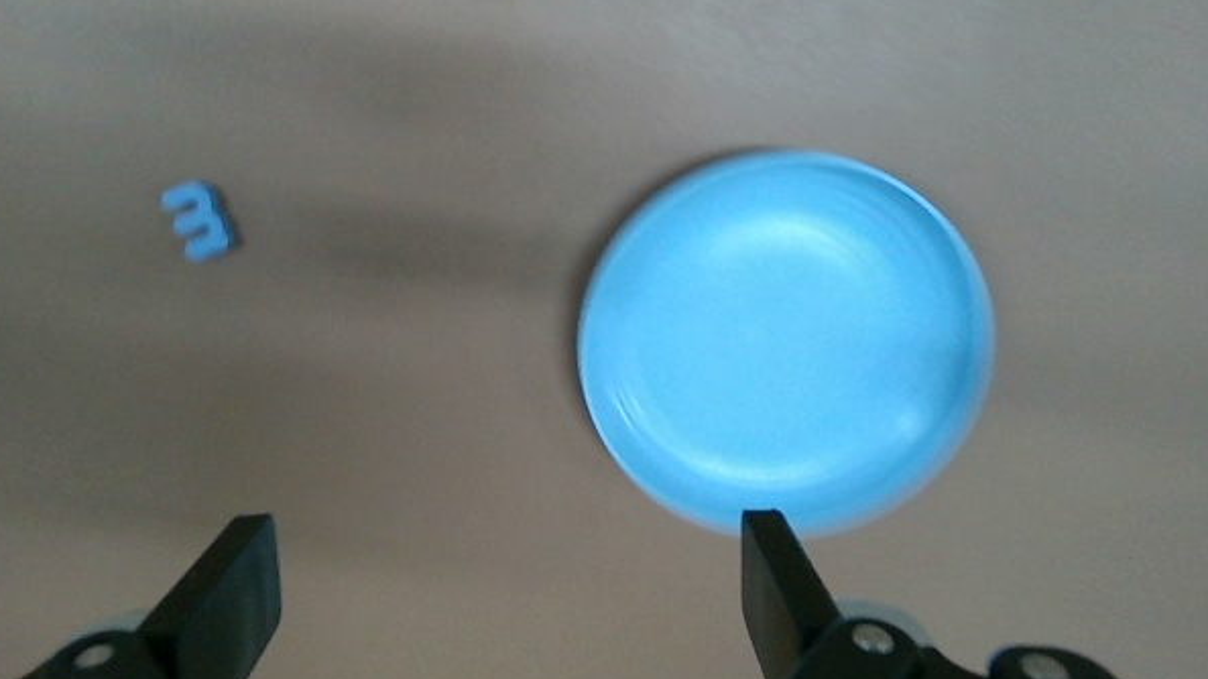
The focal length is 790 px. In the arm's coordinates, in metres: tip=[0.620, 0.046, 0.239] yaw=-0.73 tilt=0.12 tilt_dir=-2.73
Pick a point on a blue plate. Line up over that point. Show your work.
Blue plate: at (788, 340)
Going straight down, the gripper lands at: (562, 246)
Offset right in the picture ≈ 0.115 m
Offset up in the picture ≈ -0.049 m
Picture right, in the arm's axes = (cos(yaw), sin(yaw)) = (cos(-0.73), sin(-0.73)) = (0.745, -0.667)
Picture up, in the arm's axes = (-sin(yaw), cos(yaw)) = (0.667, 0.745)
Move = offset right × picture right + offset up × picture up = 0.115 × (0.745, -0.667) + (-0.049) × (0.667, 0.745) = (0.053, -0.113) m
Target = tip + move = (0.620, 0.046) + (0.053, -0.113) = (0.673, -0.067) m
Length of the move = √(0.053² + (-0.113)²) = 0.125 m
Lined up before the move (within 0.02 m)? 0.125 ≥ 0.02, so no
